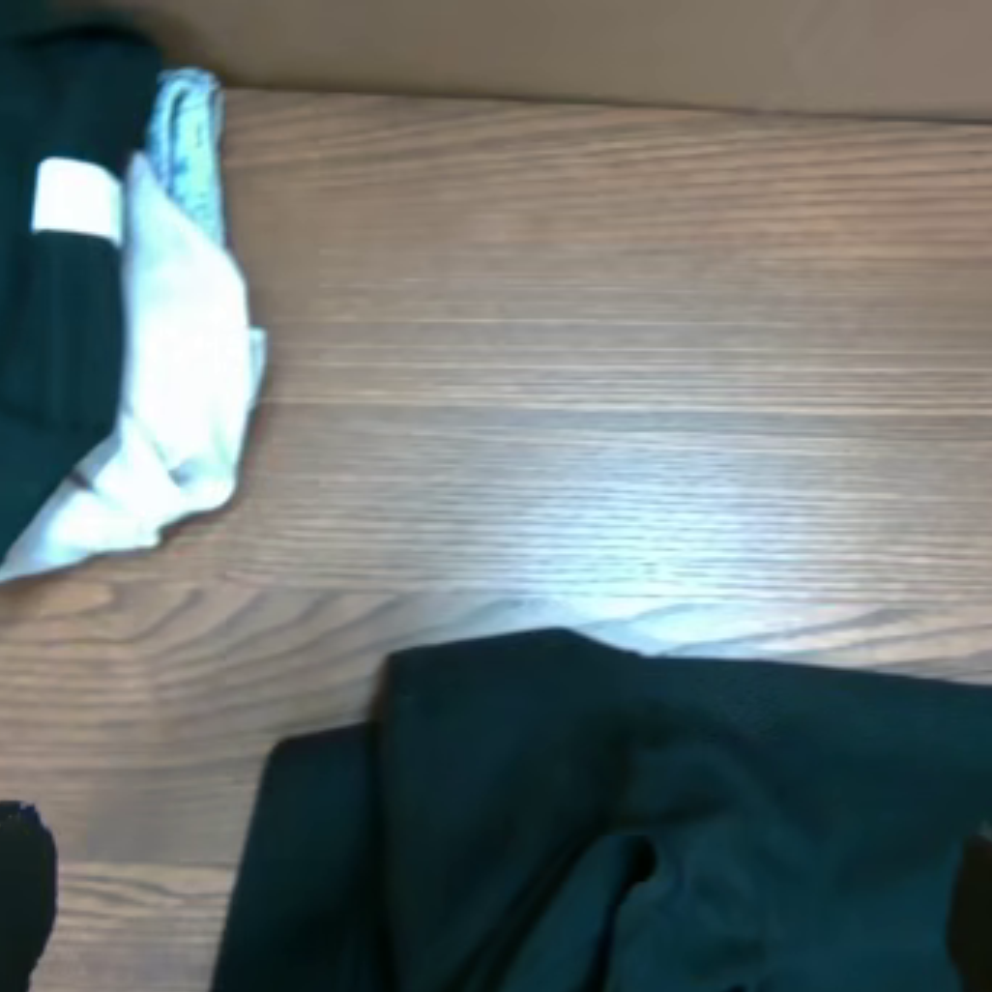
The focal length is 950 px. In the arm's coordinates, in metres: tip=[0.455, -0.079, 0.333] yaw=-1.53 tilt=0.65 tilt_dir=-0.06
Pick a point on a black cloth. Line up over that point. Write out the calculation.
Black cloth: at (625, 845)
Spot straight below the gripper: (452, 737)
Gap right in the image ≈ 0.070 m
Gap up in the image ≈ -0.042 m
Image right, in the arm's axes = (cos(yaw), sin(yaw)) = (cos(-1.53), sin(-1.53)) = (0.041, -0.999)
Image up, in the arm's axes = (-sin(yaw), cos(yaw)) = (0.999, 0.041)
Move = gap right × image right + gap up × image up = 0.070 × (0.041, -0.999) + (-0.042) × (0.999, 0.041) = (-0.039, -0.072) m
Target = tip + move = (0.455, -0.079) + (-0.039, -0.072) = (0.416, -0.151) m
Length of the move = √((-0.039)² + (-0.072)²) = 0.082 m
Lined up before moving (within 0.02 m)? 0.082 ≥ 0.02, so no
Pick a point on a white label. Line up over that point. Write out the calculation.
White label: at (76, 187)
Spot straight below the gripper: (452, 737)
Gap right in the image ≈ -0.146 m
Gap up in the image ≈ 0.203 m
Image right, in the arm's axes = (cos(yaw), sin(yaw)) = (cos(-1.53), sin(-1.53)) = (0.041, -0.999)
Image up, in the arm's axes = (-sin(yaw), cos(yaw)) = (0.999, 0.041)
Move = gap right × image right + gap up × image up = -0.146 × (0.041, -0.999) + 0.203 × (0.999, 0.041) = (0.197, 0.154) m
Target = tip + move = (0.455, -0.079) + (0.197, 0.154) = (0.652, 0.075) m
Length of the move = √(0.197² + 0.154²) = 0.250 m
Lined up before moving (within 0.02 m)? 0.250 ≥ 0.02, so no
